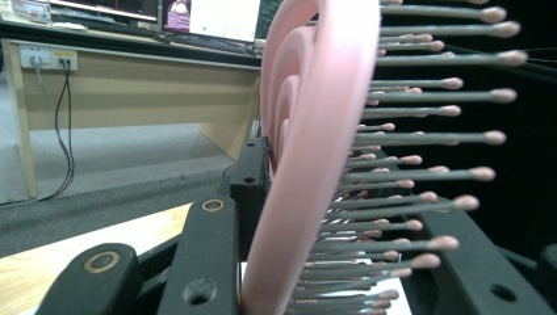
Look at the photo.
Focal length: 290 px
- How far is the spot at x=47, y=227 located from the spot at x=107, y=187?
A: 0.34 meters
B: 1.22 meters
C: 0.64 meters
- A: 0.34 meters
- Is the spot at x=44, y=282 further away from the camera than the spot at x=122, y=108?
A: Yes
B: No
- B: No
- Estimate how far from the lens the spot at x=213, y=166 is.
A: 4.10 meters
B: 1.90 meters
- B: 1.90 meters
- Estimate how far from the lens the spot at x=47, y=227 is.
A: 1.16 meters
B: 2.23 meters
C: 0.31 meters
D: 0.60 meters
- A: 1.16 meters
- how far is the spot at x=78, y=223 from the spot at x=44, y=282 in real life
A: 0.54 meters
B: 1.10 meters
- B: 1.10 meters
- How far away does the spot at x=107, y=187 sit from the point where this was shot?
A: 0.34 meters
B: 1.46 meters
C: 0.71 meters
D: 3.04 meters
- B: 1.46 meters
